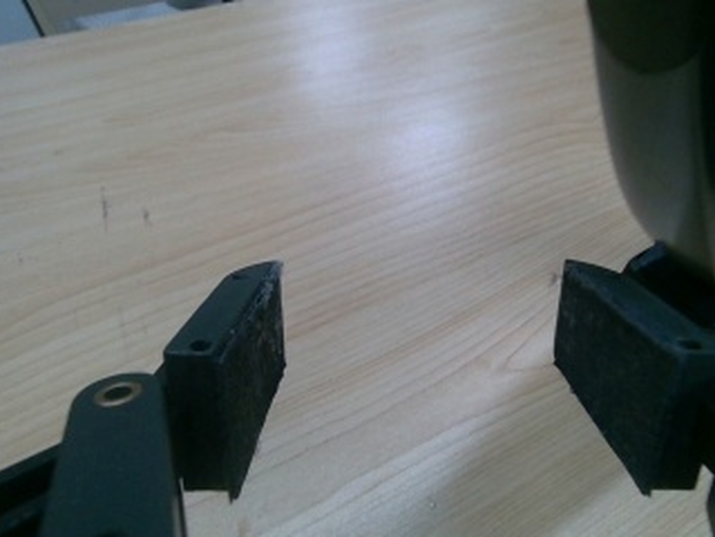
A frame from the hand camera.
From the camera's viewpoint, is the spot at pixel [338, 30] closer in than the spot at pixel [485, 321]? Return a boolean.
false

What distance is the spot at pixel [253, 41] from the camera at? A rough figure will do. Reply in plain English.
It's about 43cm away.

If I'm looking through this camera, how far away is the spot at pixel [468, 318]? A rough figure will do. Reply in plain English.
22cm, roughly.

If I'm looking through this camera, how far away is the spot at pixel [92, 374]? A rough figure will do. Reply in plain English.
Roughly 20cm from the viewpoint.

